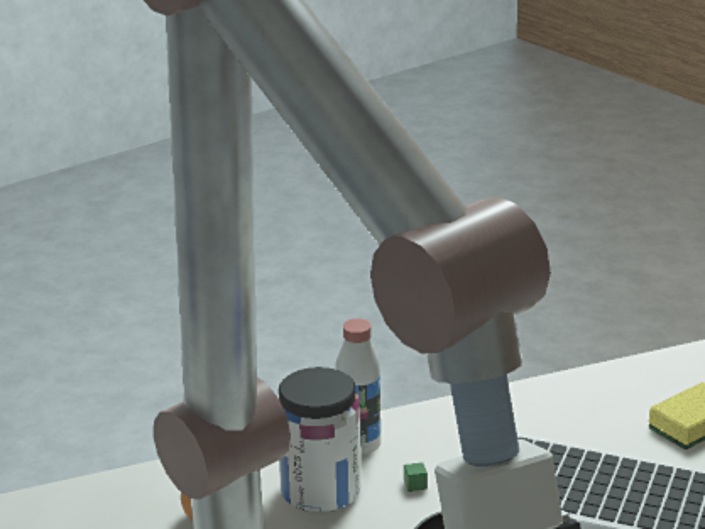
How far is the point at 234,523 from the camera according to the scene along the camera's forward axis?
4.409ft

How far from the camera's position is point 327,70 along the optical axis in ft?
3.431

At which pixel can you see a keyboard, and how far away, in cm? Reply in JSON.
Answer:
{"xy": [692, 511], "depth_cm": 148.5}

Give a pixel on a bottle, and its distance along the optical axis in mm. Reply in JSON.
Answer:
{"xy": [364, 377], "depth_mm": 1569}

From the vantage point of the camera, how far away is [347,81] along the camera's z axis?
104.6cm

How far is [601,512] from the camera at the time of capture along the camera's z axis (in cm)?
148.5

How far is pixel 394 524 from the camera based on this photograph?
1502 millimetres

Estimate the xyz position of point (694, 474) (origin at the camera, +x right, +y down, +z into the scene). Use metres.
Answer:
(0.357, 0.219, 1.546)

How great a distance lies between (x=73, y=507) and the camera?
1538 mm

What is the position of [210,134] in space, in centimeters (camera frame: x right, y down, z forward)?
(-11.1, -10.2, 115.1)

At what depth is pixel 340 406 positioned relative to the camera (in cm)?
146.9

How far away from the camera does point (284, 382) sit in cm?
150.1
